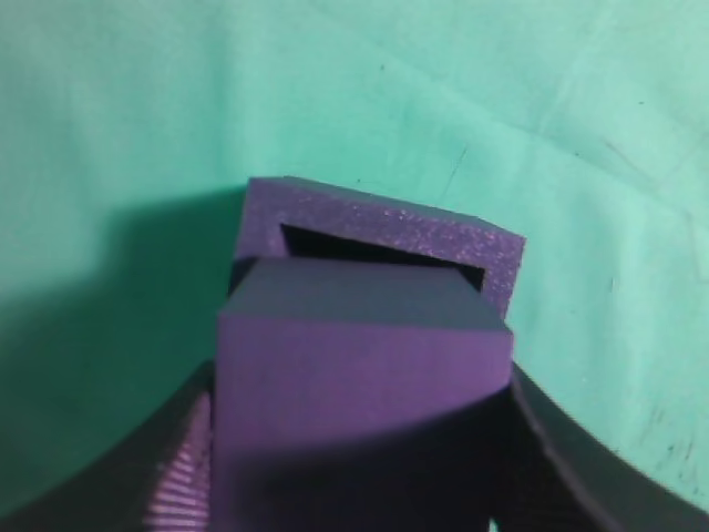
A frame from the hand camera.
Say which is nearer to the lens: the spot at 575,241 or the spot at 298,512. Answer: the spot at 298,512
Say which is nearer to the lens: the spot at 281,448 or the spot at 221,83. Answer: the spot at 281,448
Does the gap between the lens and the spot at 632,184 exceed 5 inches? Reply YES or NO. Answer: YES
Let me know the depth of the spot at 100,365. [inches] Round it. Answer: 10 inches
Tell me how far into the scene the spot at 671,190 sits, measured from the camera. [inches] Round it. Answer: 9 inches
